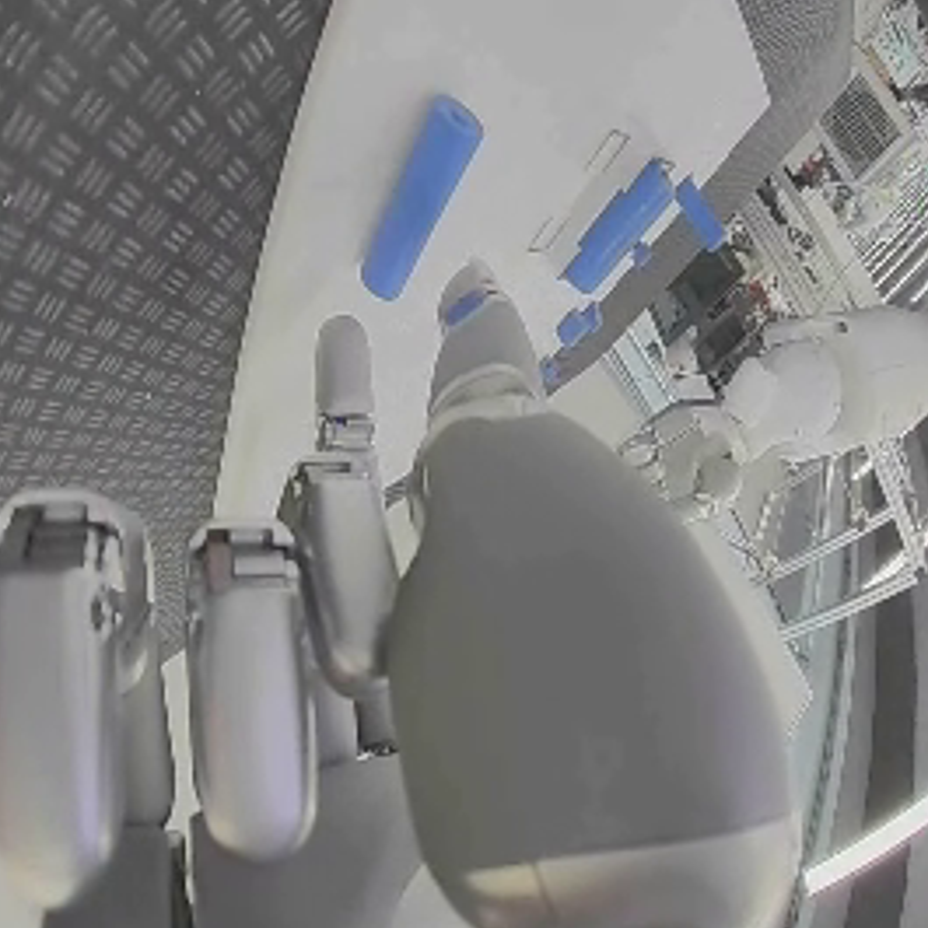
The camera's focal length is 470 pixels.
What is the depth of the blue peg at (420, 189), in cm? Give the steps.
Real size ~ 4.8 cm
Endpoints: (371, 289), (461, 107)
Size in the image = sqrt((461 - 371)**2 + (289 - 107)**2) = 203 px
Distance from the camera = focal length * real size / size in the image = 470 * 4.8 / 203 = 11.1 cm
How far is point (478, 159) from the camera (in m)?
0.134
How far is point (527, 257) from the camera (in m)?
0.211
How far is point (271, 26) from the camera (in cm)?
7.1
